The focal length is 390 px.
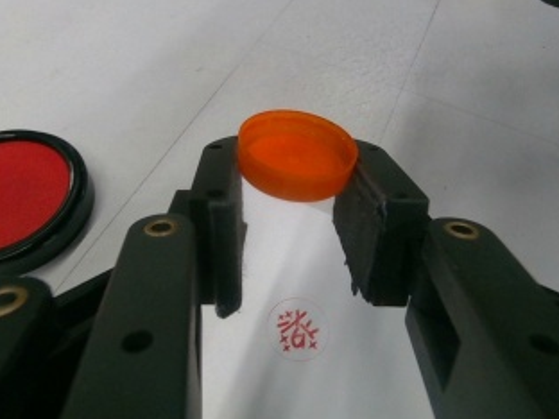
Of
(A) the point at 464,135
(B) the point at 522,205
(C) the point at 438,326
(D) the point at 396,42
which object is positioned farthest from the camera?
(D) the point at 396,42

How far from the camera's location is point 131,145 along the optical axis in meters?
0.186

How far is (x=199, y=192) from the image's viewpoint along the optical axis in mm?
81

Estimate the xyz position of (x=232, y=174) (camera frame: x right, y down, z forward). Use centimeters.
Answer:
(-1.1, -0.8, 8.9)

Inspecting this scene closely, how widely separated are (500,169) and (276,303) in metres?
0.135

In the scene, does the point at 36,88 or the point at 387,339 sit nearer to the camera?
the point at 387,339

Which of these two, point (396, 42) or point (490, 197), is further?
point (396, 42)

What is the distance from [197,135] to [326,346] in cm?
11.7

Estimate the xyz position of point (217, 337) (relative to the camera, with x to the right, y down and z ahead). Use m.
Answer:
(-0.023, 0.047, 0.141)

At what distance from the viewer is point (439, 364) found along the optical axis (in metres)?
0.073

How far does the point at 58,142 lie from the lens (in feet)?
0.547

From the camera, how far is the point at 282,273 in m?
0.158

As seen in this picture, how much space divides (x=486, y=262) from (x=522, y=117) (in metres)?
0.193

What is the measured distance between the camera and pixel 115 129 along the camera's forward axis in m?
0.190

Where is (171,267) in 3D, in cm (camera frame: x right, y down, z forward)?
(-1.8, 1.0, 6.5)

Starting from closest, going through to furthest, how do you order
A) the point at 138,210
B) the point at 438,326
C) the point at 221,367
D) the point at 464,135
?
the point at 438,326 → the point at 221,367 → the point at 138,210 → the point at 464,135

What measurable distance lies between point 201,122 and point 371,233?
137 millimetres

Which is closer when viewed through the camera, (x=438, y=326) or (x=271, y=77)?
(x=438, y=326)

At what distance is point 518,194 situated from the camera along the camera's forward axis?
19.2 cm

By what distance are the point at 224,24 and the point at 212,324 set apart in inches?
7.56

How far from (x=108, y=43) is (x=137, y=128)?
0.240 ft

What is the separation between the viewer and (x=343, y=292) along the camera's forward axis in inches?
6.13

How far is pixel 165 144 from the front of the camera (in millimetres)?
188
